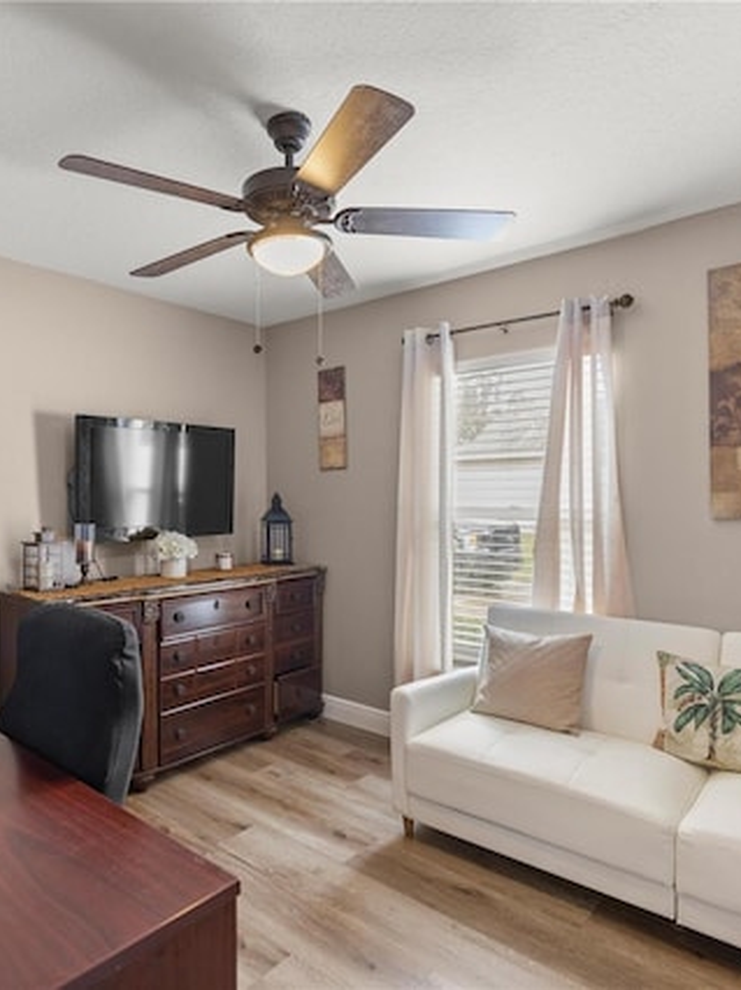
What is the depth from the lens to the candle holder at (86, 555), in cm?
334.0
